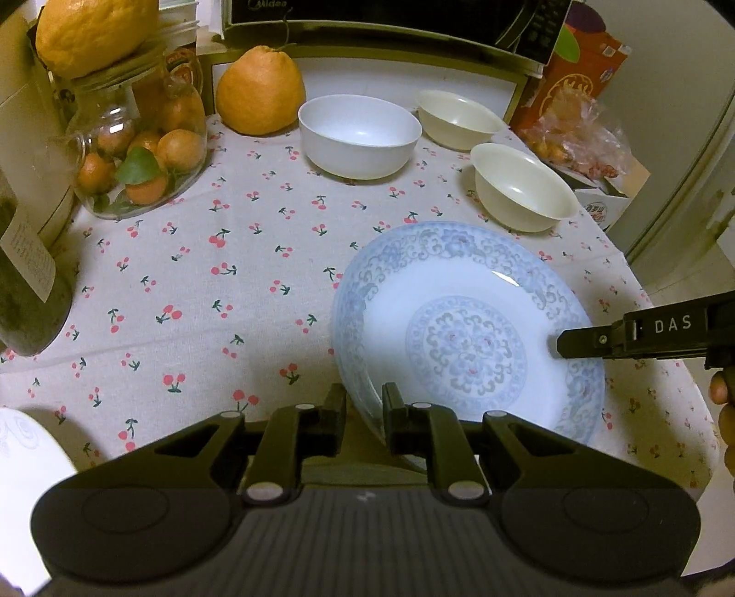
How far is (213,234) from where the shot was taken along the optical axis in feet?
0.73

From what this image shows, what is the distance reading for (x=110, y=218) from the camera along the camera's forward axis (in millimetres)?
215

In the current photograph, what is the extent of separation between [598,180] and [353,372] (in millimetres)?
738

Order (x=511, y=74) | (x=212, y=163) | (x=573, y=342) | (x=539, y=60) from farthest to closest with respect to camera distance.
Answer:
(x=511, y=74) → (x=539, y=60) → (x=212, y=163) → (x=573, y=342)

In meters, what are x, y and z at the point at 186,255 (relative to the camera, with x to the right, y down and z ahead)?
(-0.122, -0.039, 0.209)

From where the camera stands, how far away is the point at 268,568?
39 millimetres

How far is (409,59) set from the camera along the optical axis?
14.31 inches

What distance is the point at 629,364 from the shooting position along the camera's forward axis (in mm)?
223

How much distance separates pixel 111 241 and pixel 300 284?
157 mm

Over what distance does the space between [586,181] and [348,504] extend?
75.9cm

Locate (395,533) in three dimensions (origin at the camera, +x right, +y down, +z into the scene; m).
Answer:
(0.005, 0.037, 0.048)

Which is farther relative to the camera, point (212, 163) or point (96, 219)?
point (212, 163)

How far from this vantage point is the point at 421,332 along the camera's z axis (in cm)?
20.0

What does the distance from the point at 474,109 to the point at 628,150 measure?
456 millimetres

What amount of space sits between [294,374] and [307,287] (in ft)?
0.20

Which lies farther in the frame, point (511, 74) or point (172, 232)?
point (511, 74)

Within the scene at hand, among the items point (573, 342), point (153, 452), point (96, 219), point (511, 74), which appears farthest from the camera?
point (511, 74)

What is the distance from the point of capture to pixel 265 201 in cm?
25.2

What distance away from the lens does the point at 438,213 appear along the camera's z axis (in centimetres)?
27.8

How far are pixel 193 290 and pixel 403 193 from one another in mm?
191

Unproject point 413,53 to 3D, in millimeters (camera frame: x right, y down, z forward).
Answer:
(64, -343, 356)

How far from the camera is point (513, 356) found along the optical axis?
0.663 ft

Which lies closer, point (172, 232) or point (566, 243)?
point (172, 232)
